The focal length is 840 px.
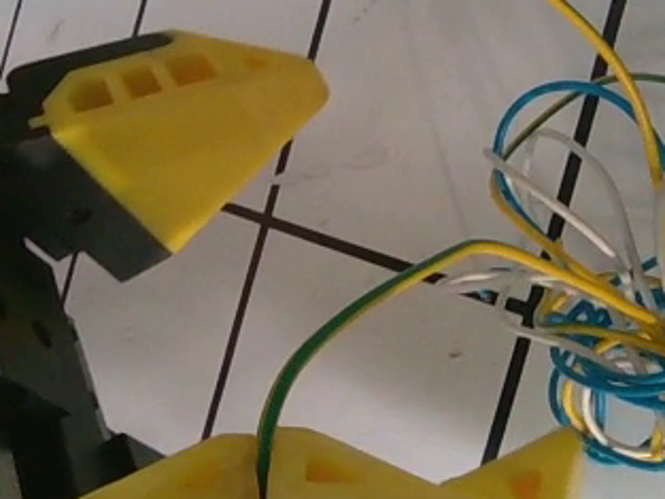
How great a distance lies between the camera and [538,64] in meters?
0.240

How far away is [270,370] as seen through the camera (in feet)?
0.941

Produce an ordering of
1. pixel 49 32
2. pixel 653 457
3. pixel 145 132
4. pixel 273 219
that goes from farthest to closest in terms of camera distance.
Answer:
pixel 49 32, pixel 273 219, pixel 653 457, pixel 145 132

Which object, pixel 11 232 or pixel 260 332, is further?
pixel 260 332

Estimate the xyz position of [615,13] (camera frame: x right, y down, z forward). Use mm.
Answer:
(75, -64, 229)

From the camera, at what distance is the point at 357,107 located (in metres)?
0.275

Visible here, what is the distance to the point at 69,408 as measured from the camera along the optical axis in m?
0.161

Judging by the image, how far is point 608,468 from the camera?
0.221 m

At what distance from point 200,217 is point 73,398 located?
0.201 ft

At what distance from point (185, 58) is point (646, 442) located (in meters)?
0.142

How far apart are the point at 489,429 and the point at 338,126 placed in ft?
0.348

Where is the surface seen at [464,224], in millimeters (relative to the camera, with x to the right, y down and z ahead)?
(38, -8, 250)

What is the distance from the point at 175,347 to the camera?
1.029 ft

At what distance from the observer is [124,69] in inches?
7.24

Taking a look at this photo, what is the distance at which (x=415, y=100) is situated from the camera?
0.863 ft

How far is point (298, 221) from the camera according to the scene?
28.5 cm

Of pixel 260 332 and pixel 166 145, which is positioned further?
pixel 260 332

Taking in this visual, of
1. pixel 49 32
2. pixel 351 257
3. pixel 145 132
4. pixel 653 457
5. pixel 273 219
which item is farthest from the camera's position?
pixel 49 32

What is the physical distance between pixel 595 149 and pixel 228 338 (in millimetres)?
140

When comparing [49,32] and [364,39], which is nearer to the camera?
[364,39]

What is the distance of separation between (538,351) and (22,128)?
14.4 cm

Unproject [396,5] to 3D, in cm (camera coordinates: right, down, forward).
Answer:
(2.1, -7.9, 27.0)

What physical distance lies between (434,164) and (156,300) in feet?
0.416
